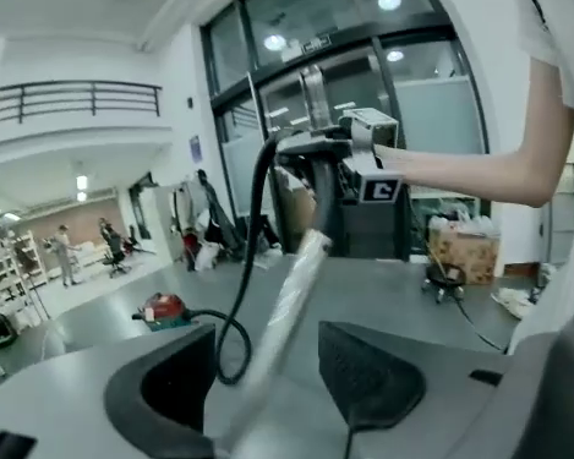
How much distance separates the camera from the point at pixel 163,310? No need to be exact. 1.0 m.
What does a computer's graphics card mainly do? It renders images for the display.
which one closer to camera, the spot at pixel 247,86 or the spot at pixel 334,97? The spot at pixel 334,97.
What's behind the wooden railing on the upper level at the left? The railing is black, not wooden-looking; behind it is a white wall.
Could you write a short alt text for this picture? A wide-angle view from a gripper shows a person's outstretched arm near a device in a bright room with tall glass doors.
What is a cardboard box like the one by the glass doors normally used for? Storing or carrying things.
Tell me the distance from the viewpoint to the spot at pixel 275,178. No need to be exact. 2.7 m.
